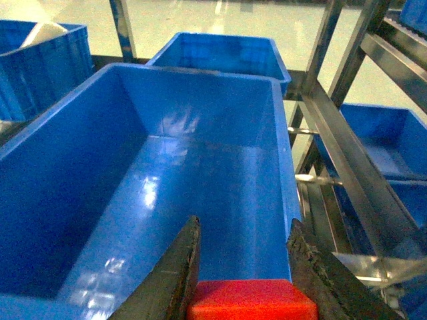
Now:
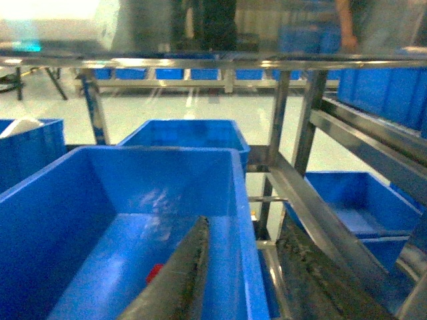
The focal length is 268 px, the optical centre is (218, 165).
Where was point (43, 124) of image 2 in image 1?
[66, 30]
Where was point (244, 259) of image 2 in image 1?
[285, 208]
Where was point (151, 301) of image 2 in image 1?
on the gripper
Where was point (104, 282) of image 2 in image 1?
[141, 201]
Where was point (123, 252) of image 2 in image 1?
[156, 175]
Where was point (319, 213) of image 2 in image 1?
[353, 153]
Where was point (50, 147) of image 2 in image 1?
[76, 57]
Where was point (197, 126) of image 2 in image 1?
[230, 43]
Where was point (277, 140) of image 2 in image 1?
[317, 66]
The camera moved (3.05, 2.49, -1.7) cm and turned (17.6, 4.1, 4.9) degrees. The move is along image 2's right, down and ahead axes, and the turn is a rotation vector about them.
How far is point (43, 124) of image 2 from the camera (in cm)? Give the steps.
Match in image 1: (66, 30)
Lens distortion: small
With the camera's turn undone = (66, 30) rotated by (-17.6, -4.1, -4.9) degrees = (48, 131)
Parallax in y = 131 - 124 = 7 px, too small to triangulate
Depth by eye ≈ 88.8 cm
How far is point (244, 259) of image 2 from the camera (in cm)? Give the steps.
Match in image 1: (285, 208)
Lens distortion: small
With the camera's turn undone = (285, 208) rotated by (-17.6, -4.1, -4.9) degrees = (278, 292)
Parallax in x = 278 - 244 = 34 px
Pixels from centre = 278 - 218 = 60 px
Depth = (focal length × move right - pixels from centre × move ahead) / parallax = (268 × 3.05 - 60 × (-1.7)) / 34 = (817.4 - (-102)) / 34 = 919.4 / 34 = 27.0 cm
